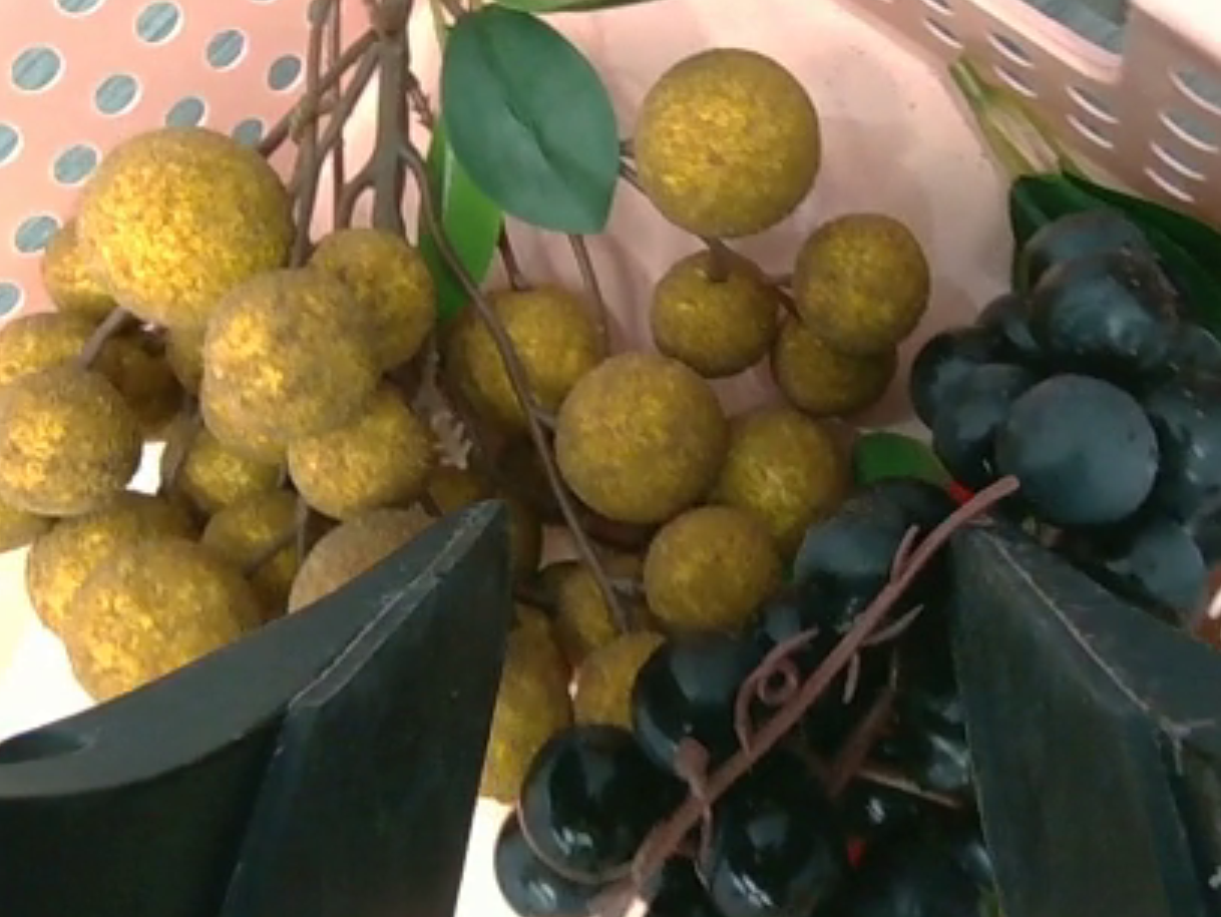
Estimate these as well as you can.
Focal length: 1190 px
To place the yellow fruit near column 729, row 124 at the green leaf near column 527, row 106, which direction across the image would it travel, left or right?
Answer:
Left.
Is the yellow fruit near column 729, row 124 too big across to fit between gripper fingers set to 10 millimeters?
Answer:
Yes.
Is the green leaf narrow enough to fit between gripper fingers opened all the way to 60 millimeters?
Answer:
Yes.
